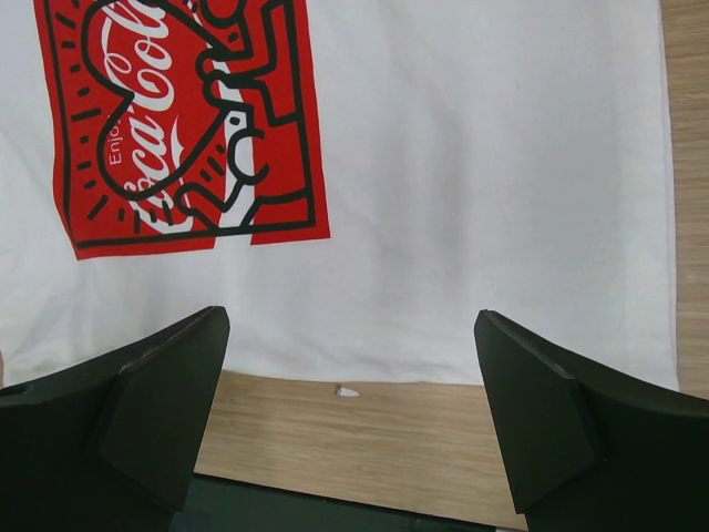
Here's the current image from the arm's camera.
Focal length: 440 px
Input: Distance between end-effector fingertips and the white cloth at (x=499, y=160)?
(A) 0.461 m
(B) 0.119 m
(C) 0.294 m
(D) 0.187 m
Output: (D)
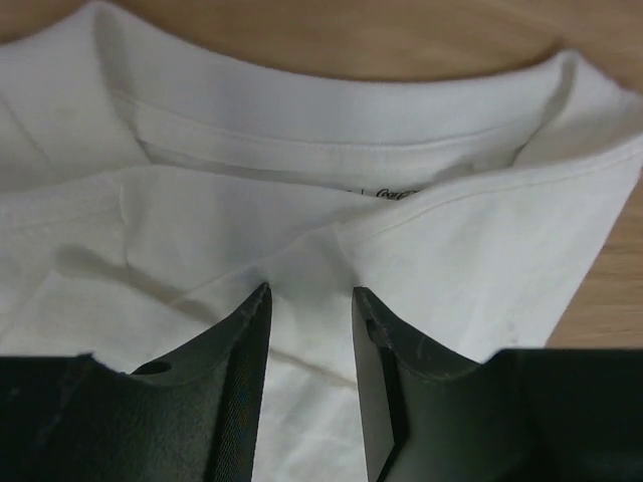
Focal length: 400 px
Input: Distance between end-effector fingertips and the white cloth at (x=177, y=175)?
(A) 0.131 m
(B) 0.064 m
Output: (B)
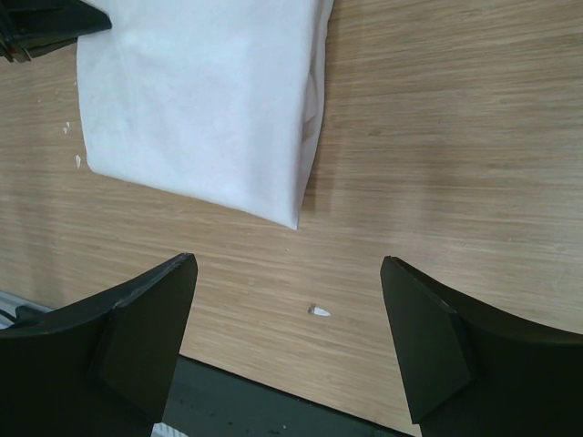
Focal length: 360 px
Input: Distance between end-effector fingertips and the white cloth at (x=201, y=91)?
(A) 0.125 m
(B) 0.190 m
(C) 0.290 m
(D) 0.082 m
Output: (B)
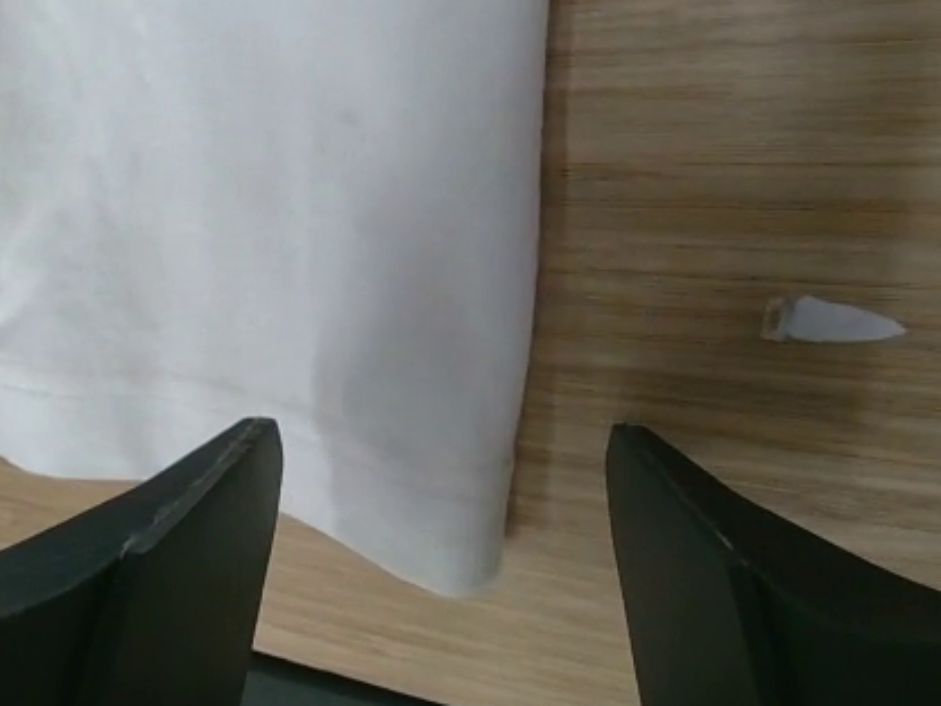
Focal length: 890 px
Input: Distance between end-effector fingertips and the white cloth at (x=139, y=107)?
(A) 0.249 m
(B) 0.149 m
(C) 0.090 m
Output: (C)
